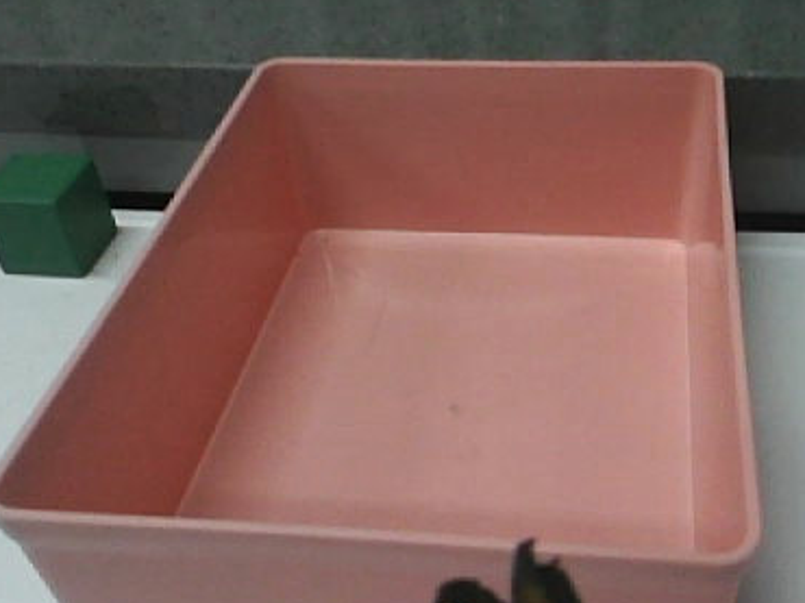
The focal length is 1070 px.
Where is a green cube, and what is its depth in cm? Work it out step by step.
Position in the image: (46, 214)
Edges: (44, 153), (44, 273)
Size in pixels = 273 - 153 = 120 px
True size ~ 6.7 cm
Depth = focal length * true size / size in pixels = 1070 * 6.7 / 120 = 59.7 cm
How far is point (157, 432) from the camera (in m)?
0.444
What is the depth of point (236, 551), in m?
0.330
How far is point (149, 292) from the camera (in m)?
0.437
